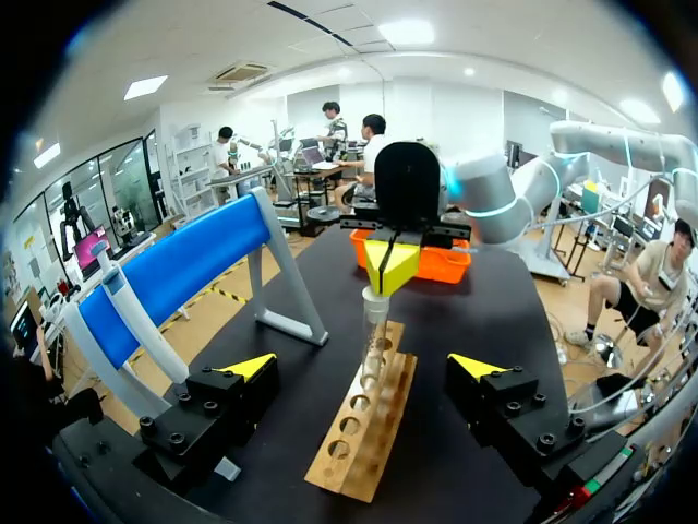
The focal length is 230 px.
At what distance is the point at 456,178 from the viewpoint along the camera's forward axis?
0.31 meters

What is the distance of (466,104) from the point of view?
3532mm

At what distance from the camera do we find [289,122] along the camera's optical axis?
512.6cm

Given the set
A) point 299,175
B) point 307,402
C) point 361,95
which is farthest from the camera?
point 361,95

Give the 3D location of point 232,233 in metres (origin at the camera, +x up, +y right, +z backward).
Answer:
(0.048, -0.152, -0.246)

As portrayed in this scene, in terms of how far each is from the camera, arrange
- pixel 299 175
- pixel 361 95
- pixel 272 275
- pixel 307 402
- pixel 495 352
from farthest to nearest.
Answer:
pixel 361 95, pixel 299 175, pixel 272 275, pixel 495 352, pixel 307 402

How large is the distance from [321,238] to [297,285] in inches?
17.15

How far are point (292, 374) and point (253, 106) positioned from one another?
6166 millimetres

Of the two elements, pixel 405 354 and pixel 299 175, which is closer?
pixel 405 354

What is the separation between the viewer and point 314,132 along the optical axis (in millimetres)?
5086

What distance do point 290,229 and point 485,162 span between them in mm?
2709

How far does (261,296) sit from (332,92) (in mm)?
5963

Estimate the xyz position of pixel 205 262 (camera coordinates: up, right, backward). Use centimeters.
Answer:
(1.1, -16.8, -21.2)

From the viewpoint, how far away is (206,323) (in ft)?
4.76

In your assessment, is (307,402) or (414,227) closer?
(414,227)

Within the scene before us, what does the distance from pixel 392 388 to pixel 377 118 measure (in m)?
2.11

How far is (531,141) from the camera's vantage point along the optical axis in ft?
11.27

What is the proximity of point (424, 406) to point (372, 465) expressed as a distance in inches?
4.73

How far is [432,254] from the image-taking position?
1.641 ft

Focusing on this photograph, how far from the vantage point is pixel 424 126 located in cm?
410.9

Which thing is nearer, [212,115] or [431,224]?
[431,224]

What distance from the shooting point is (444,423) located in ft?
0.86

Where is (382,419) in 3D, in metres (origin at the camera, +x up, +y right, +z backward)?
(-0.197, 0.030, -0.265)
